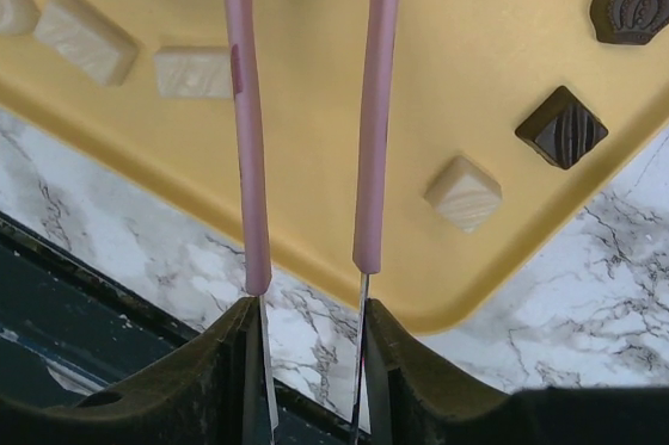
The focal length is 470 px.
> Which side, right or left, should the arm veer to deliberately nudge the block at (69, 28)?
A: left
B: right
A
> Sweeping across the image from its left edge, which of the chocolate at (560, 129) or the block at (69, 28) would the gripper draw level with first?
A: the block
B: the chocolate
A
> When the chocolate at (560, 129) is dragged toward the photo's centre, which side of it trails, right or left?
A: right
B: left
A
